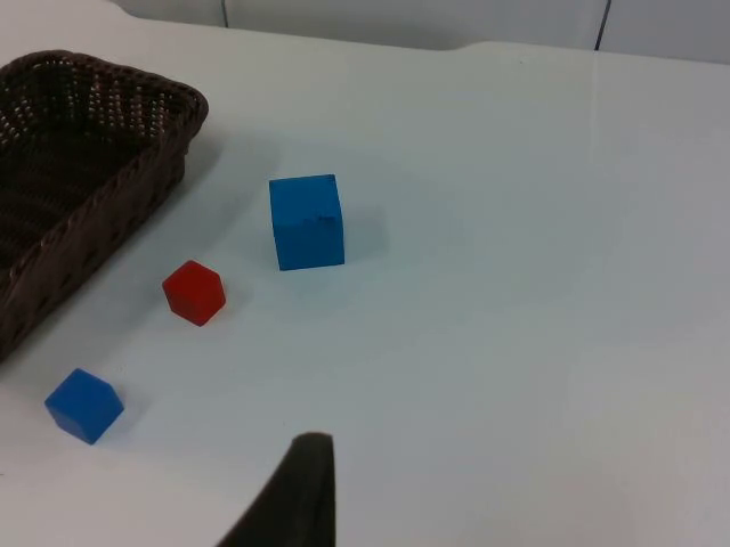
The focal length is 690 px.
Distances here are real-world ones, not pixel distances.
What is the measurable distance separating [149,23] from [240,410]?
0.505 m

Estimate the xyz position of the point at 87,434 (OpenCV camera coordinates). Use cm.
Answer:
(-16.5, 8.5, 41.9)

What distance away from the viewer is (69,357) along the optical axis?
0.468 meters

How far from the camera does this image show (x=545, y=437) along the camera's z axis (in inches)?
16.78

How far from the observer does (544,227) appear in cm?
54.8

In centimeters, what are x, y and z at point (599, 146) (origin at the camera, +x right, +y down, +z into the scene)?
(20.7, -12.9, 61.4)

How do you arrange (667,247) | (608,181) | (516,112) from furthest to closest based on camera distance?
(516,112)
(608,181)
(667,247)

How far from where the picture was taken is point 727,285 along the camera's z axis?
1.661 feet

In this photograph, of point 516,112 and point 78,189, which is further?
point 516,112

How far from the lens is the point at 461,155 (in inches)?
23.90

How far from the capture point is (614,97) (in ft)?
2.171

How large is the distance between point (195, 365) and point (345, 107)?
30.8cm

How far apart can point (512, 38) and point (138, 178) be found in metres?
0.432

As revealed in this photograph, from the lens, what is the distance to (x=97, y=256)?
500mm

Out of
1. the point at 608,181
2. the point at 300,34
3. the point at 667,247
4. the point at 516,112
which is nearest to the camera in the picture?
the point at 667,247

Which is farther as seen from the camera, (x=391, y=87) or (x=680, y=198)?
(x=391, y=87)

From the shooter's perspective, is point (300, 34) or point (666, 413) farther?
point (300, 34)

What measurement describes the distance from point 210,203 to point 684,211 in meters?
0.380

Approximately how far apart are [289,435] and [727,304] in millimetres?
319

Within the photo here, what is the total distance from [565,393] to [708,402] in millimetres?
88

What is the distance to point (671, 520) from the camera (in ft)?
1.283

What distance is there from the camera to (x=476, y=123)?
0.638m

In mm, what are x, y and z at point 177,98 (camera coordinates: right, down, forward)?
(-146, -153, 550)
